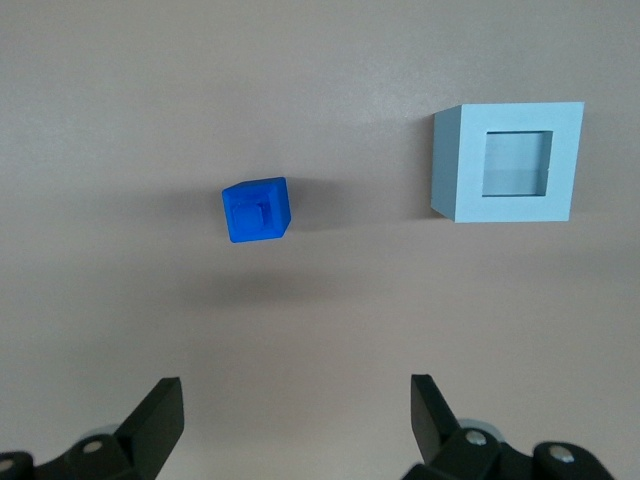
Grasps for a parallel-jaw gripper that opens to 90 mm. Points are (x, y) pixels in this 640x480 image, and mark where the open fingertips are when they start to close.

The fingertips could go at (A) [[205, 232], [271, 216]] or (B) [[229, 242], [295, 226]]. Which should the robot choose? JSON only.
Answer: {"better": "B", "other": "finger_hits_object"}

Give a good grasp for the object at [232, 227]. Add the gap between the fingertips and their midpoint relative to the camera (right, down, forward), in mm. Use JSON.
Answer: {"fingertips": [[220, 215], [295, 205]], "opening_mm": 66, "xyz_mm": [-58, -26, 335]}

